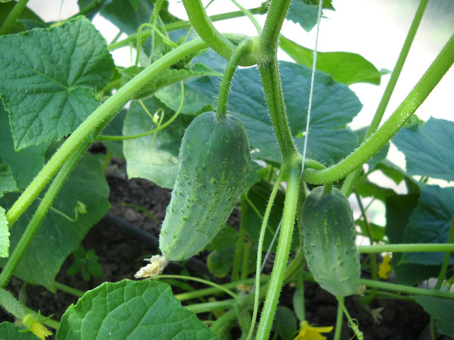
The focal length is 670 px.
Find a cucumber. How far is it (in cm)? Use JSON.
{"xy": [205, 184], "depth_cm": 38.7}
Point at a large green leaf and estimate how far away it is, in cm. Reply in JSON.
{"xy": [296, 99], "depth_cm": 59.5}
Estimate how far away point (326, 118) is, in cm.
57.9
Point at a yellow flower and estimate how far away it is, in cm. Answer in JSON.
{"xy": [312, 332], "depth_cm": 51.8}
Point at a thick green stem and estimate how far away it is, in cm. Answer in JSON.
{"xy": [96, 122], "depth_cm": 40.8}
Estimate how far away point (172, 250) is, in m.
0.407
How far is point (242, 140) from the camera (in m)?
0.390
